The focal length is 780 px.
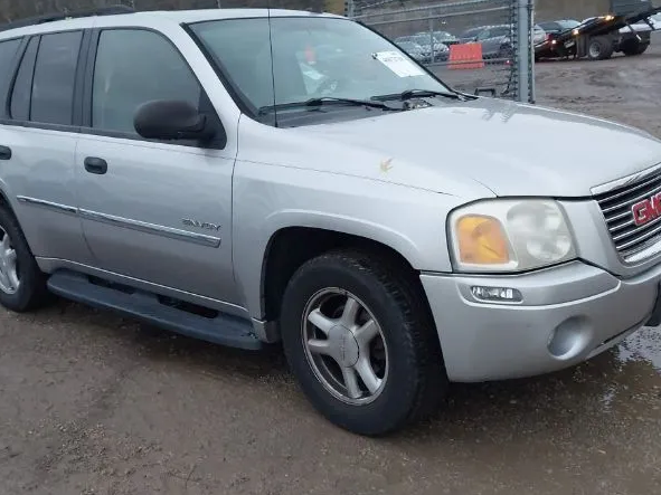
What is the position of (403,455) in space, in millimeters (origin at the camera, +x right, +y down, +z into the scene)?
(304, 872, 3262)

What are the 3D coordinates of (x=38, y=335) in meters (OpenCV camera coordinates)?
(-1.88, 0.57, 4.98)

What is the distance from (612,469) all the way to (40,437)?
2.52 m

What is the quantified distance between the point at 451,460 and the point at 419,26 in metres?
9.81

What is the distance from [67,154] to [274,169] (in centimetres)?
160

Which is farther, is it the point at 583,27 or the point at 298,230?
the point at 583,27

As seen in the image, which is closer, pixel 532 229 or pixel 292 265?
pixel 532 229

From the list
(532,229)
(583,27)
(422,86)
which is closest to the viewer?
(532,229)

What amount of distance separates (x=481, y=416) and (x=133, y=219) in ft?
6.52

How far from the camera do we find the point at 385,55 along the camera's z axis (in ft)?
14.8

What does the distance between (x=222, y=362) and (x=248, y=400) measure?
1.82 ft

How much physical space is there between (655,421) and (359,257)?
4.88ft

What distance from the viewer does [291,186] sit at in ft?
10.9

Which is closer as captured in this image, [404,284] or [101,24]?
[404,284]

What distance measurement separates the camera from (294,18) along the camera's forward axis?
4.49 m

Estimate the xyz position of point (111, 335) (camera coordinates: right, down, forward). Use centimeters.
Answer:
(-139, 56, 490)

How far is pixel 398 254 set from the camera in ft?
10.4

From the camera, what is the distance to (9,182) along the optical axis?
489 centimetres

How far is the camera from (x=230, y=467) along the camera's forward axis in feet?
10.7

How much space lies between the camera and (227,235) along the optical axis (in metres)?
3.59

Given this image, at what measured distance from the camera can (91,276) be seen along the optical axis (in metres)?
4.75

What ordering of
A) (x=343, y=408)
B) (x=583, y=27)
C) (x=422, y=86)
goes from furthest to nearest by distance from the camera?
(x=583, y=27) → (x=422, y=86) → (x=343, y=408)

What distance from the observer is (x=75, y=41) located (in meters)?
4.56
